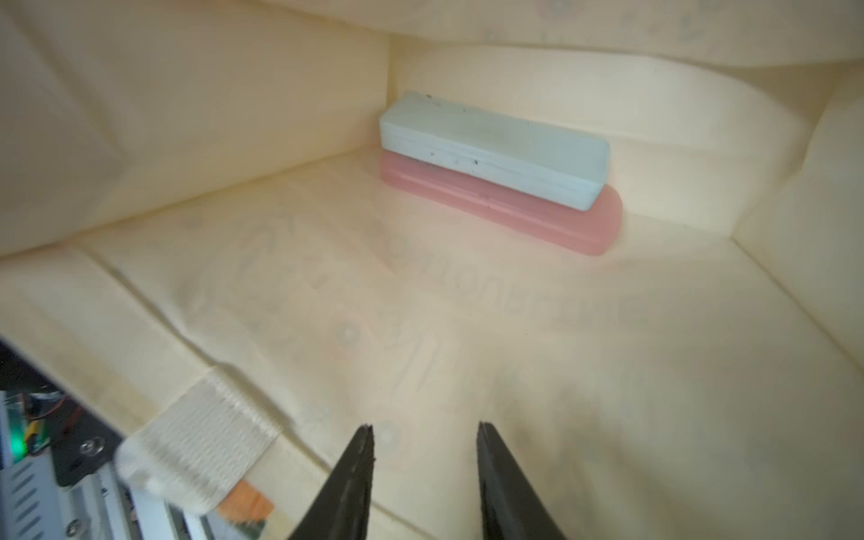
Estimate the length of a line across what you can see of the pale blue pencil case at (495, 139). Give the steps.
Physical span ≈ 5.6 cm
Endpoints: (484, 179), (503, 115)
Span in pixels = √((503 − 484)² + (179 − 115)²) = 67 px
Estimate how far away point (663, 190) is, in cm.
23.6
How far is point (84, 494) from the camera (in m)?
0.233
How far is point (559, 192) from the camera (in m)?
0.219
